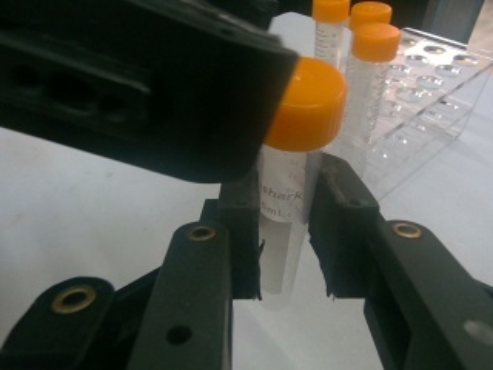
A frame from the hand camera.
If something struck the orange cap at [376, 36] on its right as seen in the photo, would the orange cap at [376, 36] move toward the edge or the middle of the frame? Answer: The middle.
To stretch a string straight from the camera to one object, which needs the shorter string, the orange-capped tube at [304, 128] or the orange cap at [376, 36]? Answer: The orange-capped tube.
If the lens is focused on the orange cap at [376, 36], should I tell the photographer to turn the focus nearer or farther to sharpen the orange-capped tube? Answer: Nearer.
